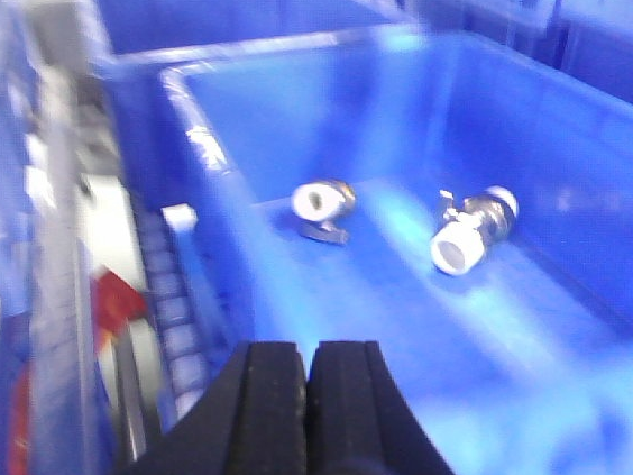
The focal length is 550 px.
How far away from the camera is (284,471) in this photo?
77 mm

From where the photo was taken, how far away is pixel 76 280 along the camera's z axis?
19.11 inches

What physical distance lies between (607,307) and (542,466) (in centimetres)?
27.6

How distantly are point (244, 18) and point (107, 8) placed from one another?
8.74 inches

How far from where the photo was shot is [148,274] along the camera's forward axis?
0.542 m

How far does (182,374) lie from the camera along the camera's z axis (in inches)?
17.20

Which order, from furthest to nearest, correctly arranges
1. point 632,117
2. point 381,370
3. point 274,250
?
point 632,117, point 274,250, point 381,370

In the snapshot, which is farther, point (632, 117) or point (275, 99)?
point (275, 99)

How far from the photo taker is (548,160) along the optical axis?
19.46 inches

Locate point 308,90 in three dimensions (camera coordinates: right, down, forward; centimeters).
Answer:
(-0.8, -14.1, 52.0)

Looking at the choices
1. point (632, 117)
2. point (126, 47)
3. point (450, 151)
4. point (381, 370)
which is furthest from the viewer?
point (126, 47)

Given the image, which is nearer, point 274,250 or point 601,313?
point 274,250

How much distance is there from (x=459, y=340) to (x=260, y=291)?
22.5 cm

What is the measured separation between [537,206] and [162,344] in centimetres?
36.0

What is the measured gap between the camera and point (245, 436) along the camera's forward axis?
0.275 ft

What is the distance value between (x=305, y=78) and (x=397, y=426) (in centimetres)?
46.7

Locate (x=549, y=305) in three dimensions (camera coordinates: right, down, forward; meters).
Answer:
(0.193, 0.057, 0.467)

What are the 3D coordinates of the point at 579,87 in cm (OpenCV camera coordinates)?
(21.6, -12.4, 45.7)

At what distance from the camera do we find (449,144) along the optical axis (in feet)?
1.976

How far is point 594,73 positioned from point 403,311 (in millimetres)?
390

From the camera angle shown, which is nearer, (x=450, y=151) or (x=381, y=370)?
(x=381, y=370)

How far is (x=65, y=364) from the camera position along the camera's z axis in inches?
15.94

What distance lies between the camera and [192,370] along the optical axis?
0.440 metres
